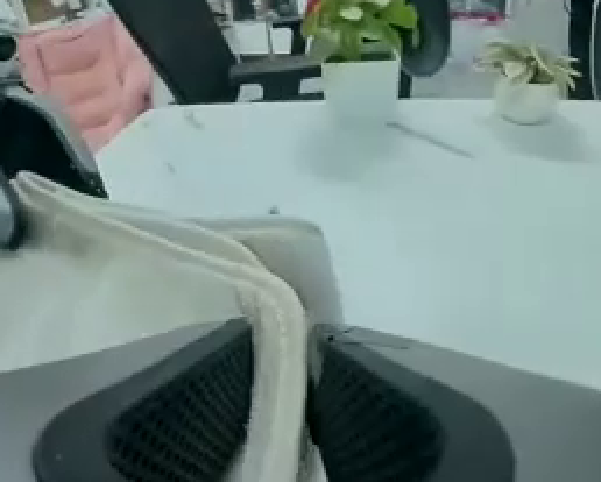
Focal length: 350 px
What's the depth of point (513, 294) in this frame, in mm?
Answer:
177 millimeters
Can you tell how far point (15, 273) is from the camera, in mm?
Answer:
142 millimeters
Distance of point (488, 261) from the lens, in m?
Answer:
0.195 meters
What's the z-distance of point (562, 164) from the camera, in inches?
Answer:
9.8 inches
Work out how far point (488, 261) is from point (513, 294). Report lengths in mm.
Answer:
25 millimeters
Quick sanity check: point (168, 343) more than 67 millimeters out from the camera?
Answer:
yes
